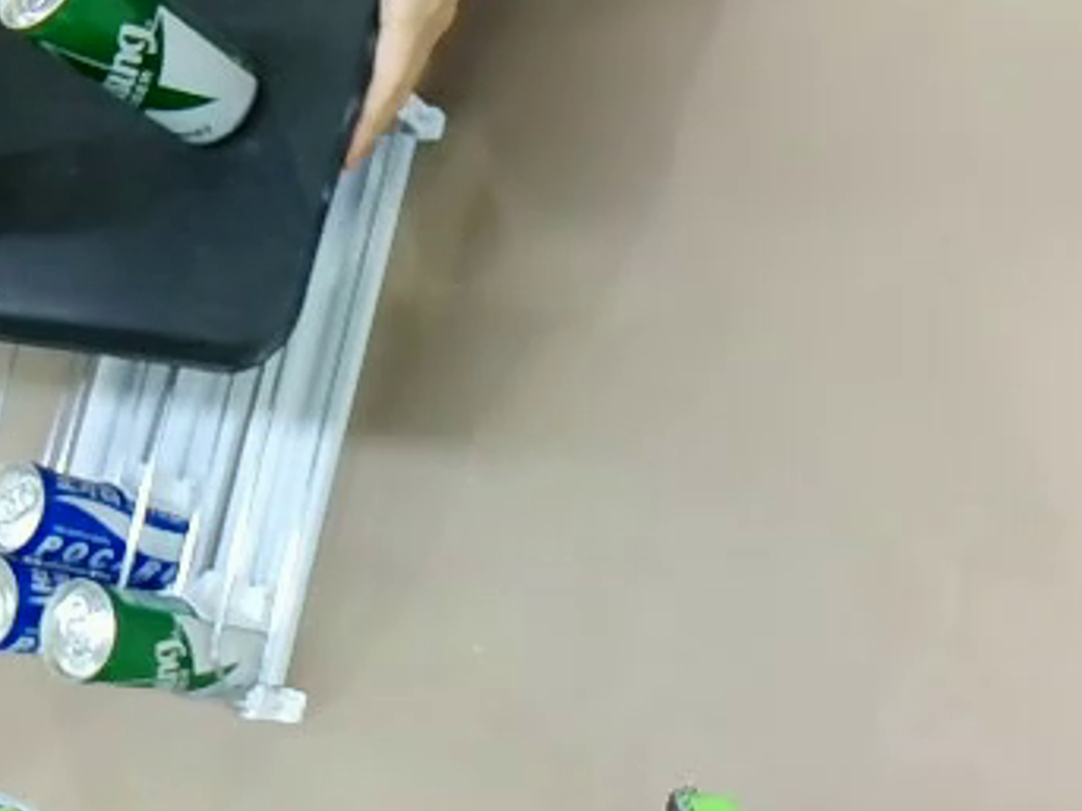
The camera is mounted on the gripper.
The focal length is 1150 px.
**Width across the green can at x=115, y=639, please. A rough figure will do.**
I'd say 0.05m.

